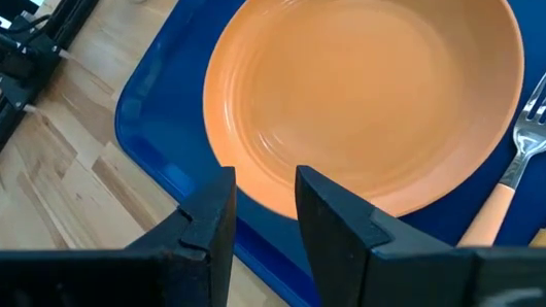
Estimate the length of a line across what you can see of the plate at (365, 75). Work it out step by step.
True span ≈ 24.9 cm
Opposite edges: (205, 82), (521, 75)
Span in the image = √((521 − 205)² + (82 − 75)²) = 316 px
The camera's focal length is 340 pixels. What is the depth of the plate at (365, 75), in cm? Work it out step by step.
Distance from the camera = focal length × true span / span in the image = 340 × 24.9 / 316 = 26.8 cm
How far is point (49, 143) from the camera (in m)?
0.503
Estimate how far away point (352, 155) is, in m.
0.276
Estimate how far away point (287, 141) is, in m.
0.308
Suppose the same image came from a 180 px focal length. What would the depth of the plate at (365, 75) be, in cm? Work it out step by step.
Distance from the camera = focal length × true span / span in the image = 180 × 24.9 / 316 = 14.2 cm
